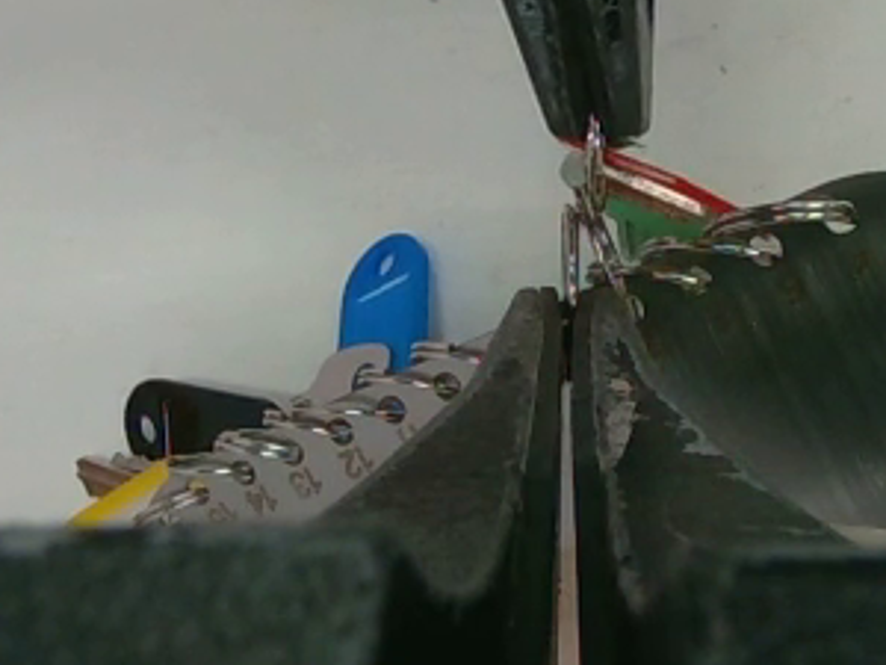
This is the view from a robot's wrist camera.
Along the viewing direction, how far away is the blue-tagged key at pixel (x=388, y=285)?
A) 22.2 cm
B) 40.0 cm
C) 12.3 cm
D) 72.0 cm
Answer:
A) 22.2 cm
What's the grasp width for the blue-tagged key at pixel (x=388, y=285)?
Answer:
1.7 cm
